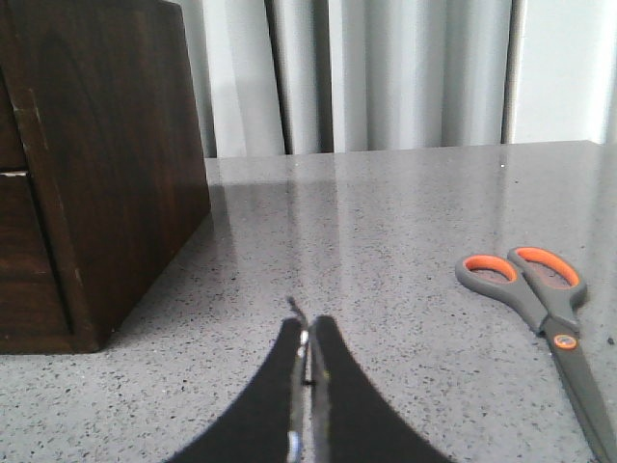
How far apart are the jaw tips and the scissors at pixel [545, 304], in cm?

22.4

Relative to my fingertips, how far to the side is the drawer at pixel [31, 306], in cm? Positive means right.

-16.0

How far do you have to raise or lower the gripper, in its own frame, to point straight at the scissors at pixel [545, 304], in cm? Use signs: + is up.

-7.8

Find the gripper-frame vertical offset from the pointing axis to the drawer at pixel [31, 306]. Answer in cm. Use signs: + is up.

-7.1

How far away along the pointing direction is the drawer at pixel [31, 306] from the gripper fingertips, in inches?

5.6

